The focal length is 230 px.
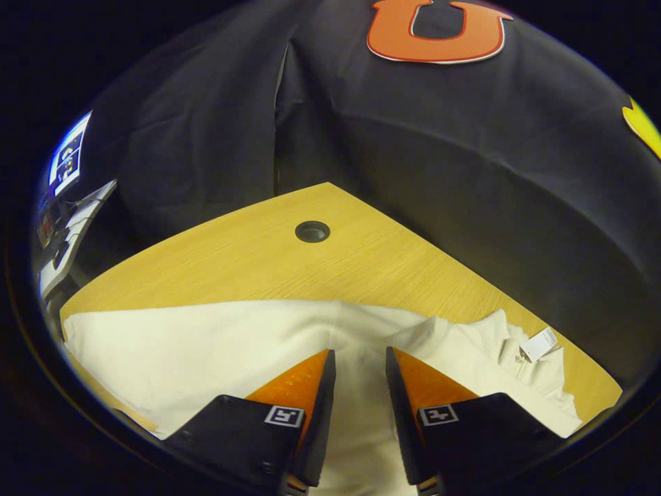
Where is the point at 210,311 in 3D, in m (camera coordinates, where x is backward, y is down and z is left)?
(-0.205, 0.076, 0.133)

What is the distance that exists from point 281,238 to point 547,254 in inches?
15.94

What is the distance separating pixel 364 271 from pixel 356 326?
0.11 metres

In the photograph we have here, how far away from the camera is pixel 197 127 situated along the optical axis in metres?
0.51

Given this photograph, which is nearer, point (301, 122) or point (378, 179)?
point (378, 179)

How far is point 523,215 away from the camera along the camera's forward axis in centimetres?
20.8

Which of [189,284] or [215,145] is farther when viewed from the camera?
[215,145]

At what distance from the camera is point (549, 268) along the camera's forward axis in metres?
0.19

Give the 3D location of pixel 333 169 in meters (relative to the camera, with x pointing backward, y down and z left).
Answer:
(-0.489, -0.210, -0.003)

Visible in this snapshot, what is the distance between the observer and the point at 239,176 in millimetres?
616

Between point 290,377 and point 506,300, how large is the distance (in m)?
0.32

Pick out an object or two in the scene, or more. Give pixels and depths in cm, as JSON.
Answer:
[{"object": "wooden tabletop", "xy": [360, 262], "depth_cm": 31.0}, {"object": "cream garment", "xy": [229, 344], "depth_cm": 18.0}, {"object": "white tag", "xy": [538, 343], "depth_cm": 16.9}]

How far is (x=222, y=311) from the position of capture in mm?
206

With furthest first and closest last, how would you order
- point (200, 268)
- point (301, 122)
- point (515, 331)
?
1. point (301, 122)
2. point (200, 268)
3. point (515, 331)

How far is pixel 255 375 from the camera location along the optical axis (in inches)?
6.15

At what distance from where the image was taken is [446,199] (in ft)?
0.97

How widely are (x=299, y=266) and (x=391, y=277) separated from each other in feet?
0.41

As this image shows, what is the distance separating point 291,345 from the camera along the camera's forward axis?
182 mm
